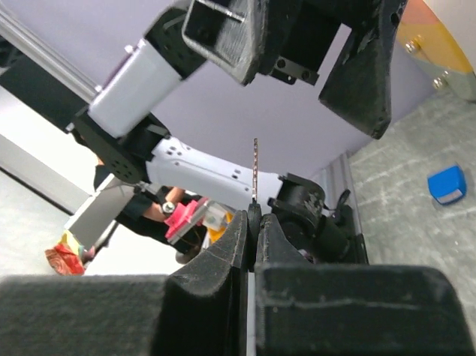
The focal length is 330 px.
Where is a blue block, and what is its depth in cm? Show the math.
Location: (446, 183)
Endpoints: (441, 170), (454, 201)
Apparent span = √((454 - 441)² + (201 - 170)²) = 34 px
Actual span ≈ 4.6 cm
Distance from the camera = focal length · actual span / apparent span = 330 · 4.6 / 34 = 44.6 cm
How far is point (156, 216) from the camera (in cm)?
153.2
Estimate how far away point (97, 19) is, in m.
0.65
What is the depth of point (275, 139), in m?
0.76
